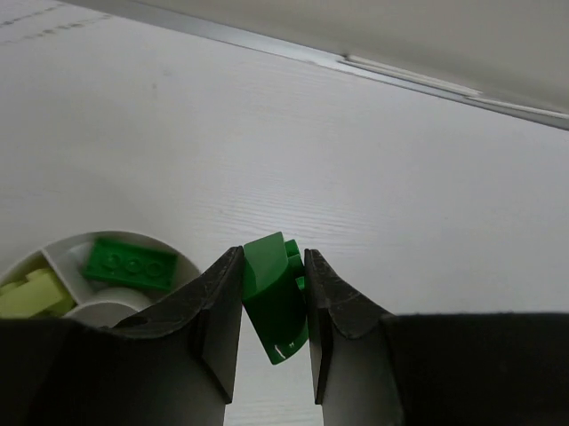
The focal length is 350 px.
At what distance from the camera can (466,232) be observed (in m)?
0.46

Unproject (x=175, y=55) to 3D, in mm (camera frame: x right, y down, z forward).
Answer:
(-110, -161, 340)

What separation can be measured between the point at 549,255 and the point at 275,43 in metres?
0.49

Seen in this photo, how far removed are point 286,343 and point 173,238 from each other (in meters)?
0.22

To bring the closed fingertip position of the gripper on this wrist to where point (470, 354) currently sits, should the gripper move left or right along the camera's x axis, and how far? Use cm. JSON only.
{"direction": "right", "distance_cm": 2.3}

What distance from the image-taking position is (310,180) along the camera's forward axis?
1.251ft

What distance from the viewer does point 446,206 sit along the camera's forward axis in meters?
0.45

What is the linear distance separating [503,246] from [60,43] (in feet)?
1.85

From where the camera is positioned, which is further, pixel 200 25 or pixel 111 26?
pixel 200 25

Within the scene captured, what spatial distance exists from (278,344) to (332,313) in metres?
0.06

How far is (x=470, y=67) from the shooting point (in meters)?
0.45

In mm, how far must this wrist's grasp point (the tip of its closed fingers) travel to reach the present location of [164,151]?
225

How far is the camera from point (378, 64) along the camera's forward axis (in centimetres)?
43.4

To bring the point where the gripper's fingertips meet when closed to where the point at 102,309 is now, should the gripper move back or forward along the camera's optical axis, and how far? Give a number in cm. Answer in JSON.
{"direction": "forward", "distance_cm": 4.8}

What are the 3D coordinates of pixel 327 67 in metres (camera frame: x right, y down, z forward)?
(0.047, -0.176, 0.403)

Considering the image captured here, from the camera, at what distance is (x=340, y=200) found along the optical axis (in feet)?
1.29

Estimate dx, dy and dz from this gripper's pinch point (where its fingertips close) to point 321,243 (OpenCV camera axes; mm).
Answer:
(43, 12, 230)

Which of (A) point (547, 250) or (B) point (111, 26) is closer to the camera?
(B) point (111, 26)

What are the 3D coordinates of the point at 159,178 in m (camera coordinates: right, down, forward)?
(-0.120, -0.037, 0.325)

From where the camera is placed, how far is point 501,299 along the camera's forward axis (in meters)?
0.47

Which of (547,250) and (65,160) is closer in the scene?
(65,160)

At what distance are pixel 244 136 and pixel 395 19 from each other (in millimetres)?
206

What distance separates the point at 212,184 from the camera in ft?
1.12

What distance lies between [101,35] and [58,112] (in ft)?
0.28

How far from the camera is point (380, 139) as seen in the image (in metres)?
0.42

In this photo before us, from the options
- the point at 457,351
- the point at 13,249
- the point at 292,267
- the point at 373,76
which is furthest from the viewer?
the point at 373,76

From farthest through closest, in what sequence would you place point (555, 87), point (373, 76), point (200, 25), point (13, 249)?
1. point (555, 87)
2. point (373, 76)
3. point (200, 25)
4. point (13, 249)
